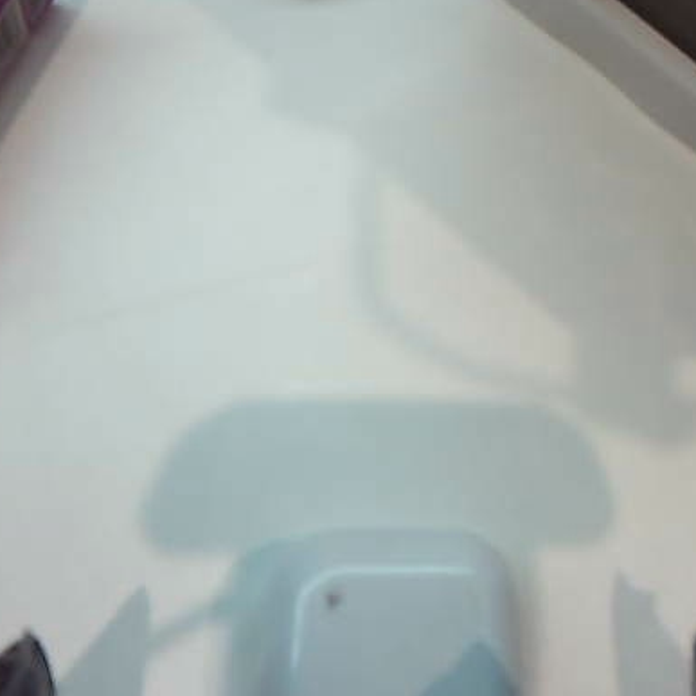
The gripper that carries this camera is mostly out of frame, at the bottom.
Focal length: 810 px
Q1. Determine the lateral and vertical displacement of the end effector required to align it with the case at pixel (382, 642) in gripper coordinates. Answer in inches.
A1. left 0.1, down 1.0

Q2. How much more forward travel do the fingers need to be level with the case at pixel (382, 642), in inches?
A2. 1.0

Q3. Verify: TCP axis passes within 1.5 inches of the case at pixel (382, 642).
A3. yep

